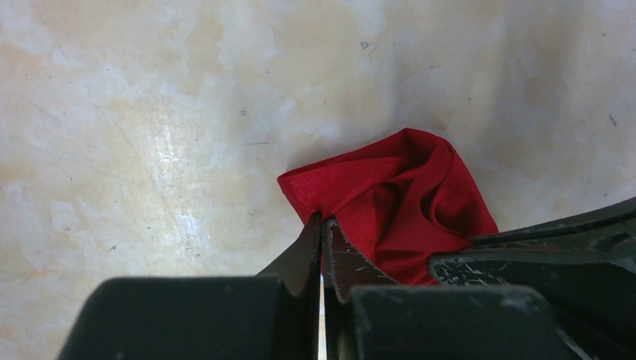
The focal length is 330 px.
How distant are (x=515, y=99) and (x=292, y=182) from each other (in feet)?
0.37

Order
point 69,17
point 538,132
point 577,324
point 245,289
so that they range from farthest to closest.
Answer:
point 538,132 > point 69,17 > point 577,324 > point 245,289

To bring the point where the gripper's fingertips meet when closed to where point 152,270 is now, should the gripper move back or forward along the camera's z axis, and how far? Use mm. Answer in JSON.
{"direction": "forward", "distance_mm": 26}

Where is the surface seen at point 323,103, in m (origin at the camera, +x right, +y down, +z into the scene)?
(0.000, -0.036, 0.153)

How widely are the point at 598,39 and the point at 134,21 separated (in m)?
0.21

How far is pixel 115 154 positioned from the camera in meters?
0.16

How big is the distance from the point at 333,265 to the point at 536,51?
0.14 m

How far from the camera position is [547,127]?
15.9 cm

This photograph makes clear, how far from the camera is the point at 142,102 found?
0.492 feet

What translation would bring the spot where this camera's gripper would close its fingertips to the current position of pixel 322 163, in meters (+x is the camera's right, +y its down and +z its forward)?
(-0.001, -0.027, 0.000)

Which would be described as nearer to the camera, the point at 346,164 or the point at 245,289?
the point at 245,289

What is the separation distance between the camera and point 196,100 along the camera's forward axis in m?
0.15

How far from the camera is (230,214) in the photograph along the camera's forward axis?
167 millimetres

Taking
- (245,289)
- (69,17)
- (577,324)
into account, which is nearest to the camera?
(245,289)

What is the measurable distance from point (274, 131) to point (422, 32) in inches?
3.21

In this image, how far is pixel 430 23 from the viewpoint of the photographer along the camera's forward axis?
144mm

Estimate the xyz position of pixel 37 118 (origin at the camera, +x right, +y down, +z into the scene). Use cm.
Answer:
(-13.4, -2.9, 15.0)

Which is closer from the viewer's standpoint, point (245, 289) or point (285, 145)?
point (245, 289)

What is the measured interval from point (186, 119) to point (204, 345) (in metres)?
0.14

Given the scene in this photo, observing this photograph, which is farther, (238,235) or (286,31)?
(238,235)

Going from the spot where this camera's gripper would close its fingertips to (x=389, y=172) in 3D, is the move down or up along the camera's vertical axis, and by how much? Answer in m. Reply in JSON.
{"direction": "up", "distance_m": 0.023}

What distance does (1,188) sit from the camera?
0.16 metres

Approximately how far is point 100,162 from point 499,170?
0.20 m

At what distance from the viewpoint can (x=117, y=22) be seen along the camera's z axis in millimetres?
140

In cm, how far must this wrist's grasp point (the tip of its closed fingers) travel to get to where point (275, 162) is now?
3.8

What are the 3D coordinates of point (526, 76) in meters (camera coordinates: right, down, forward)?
(0.096, -0.049, 0.152)

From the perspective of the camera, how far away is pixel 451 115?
15.6cm
